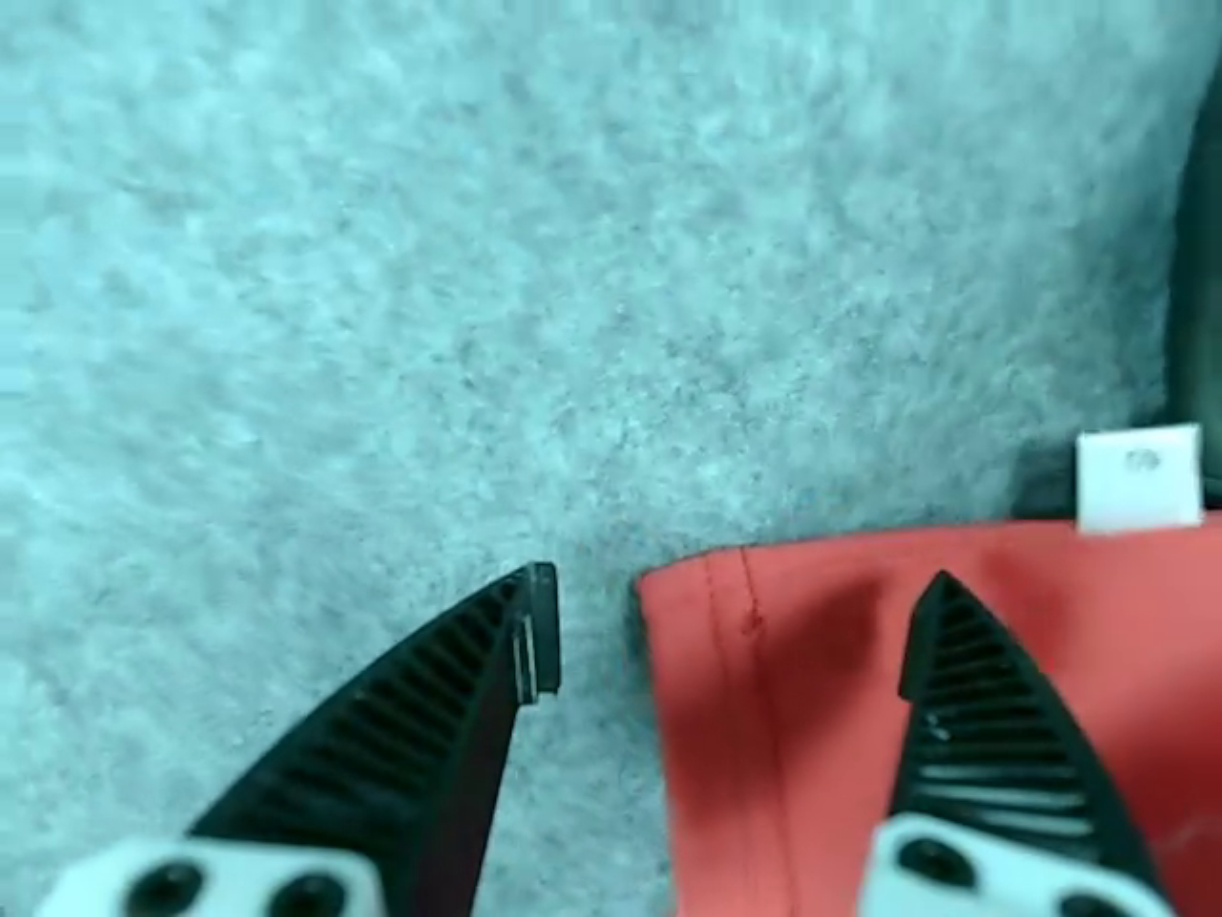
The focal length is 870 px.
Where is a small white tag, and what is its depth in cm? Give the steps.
Pixel: (1138, 478)
Endpoints: (1138, 428), (1138, 528)
Apparent size = 528 - 428 = 100 px
Actual size ≈ 1.5 cm
Distance from the camera = focal length * actual size / apparent size = 870 * 1.5 / 100 = 13.1 cm
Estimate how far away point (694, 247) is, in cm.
12.0
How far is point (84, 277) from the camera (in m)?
0.122
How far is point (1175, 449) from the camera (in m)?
0.123
